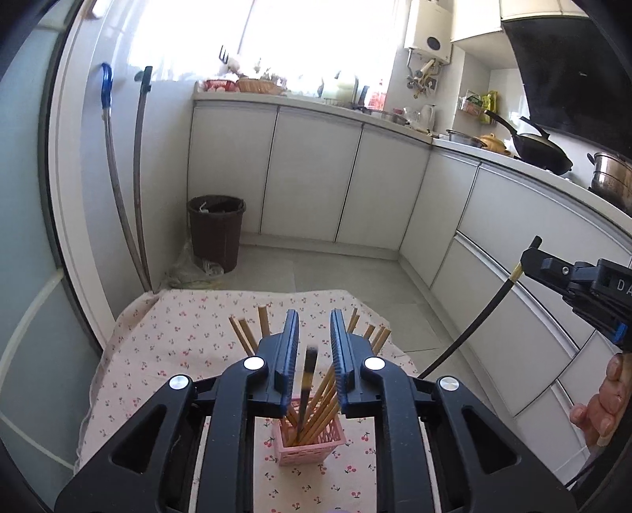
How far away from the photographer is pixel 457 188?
91.5cm

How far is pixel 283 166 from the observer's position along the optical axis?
1072 mm

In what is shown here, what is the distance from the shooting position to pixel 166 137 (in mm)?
700

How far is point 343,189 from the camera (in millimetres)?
1170

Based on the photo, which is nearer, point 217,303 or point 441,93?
point 217,303

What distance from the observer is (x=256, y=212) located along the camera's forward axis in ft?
3.849

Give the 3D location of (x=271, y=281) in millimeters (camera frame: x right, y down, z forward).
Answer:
(-198, 107, 1060)

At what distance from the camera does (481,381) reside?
2.248 feet

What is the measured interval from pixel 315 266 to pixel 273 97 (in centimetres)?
84.7

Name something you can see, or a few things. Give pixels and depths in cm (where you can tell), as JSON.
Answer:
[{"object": "black chopstick", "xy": [307, 379]}, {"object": "brown bin", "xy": [215, 231], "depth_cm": 89.5}, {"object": "cherry-print tablecloth", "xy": [185, 335], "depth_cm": 40.8}, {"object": "pink lattice holder", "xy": [309, 439], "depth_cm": 24.7}]

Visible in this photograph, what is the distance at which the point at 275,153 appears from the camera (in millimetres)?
1036

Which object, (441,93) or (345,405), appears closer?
(345,405)

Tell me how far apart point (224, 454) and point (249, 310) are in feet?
1.601

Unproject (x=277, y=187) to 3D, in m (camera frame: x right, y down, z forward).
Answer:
(-0.185, -0.334, 1.122)

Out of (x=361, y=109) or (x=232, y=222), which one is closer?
(x=232, y=222)

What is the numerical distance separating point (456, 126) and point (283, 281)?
145.5 cm

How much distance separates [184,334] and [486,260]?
0.957 metres

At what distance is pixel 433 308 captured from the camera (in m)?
1.080
